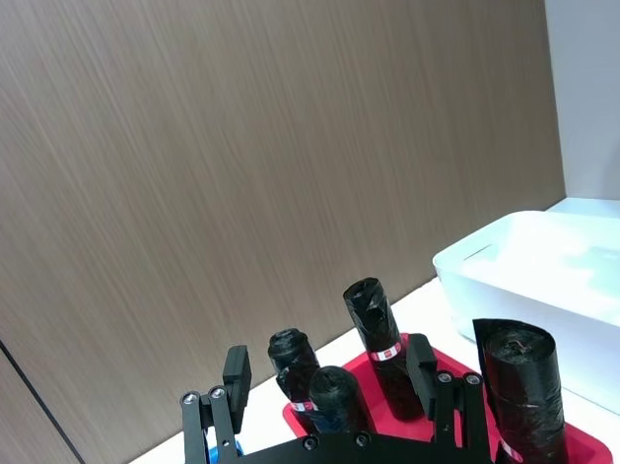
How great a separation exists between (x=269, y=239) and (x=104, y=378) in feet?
0.894

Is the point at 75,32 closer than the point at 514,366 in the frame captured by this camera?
No

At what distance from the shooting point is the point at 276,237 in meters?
0.562

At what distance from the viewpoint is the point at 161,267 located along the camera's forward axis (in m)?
0.498

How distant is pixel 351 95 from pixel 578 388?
464mm

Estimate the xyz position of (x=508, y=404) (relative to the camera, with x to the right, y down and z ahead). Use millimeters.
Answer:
(138, 120, 269)

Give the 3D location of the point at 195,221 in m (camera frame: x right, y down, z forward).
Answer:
(-0.150, -0.014, 0.509)

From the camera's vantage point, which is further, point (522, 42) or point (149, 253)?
point (522, 42)

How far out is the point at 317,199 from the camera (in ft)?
1.912

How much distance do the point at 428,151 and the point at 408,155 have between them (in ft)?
0.140

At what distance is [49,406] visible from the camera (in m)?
0.463

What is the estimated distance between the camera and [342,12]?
1.814 ft

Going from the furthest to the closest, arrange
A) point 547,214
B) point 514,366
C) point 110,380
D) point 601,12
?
point 601,12 > point 547,214 > point 110,380 > point 514,366

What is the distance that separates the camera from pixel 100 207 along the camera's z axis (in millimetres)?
459

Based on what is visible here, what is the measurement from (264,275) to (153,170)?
8.12 inches

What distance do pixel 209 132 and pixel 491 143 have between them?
1.708 ft

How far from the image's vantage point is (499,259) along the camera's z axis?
1.905 ft

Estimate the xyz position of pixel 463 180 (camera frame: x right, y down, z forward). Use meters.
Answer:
(0.281, -0.094, 0.705)

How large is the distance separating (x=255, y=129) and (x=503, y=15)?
517 mm

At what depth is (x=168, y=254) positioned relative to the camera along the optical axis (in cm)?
50.0

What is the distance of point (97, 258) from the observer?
464 mm

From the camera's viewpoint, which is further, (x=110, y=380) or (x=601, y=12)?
(x=601, y=12)

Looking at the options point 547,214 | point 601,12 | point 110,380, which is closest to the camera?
point 110,380
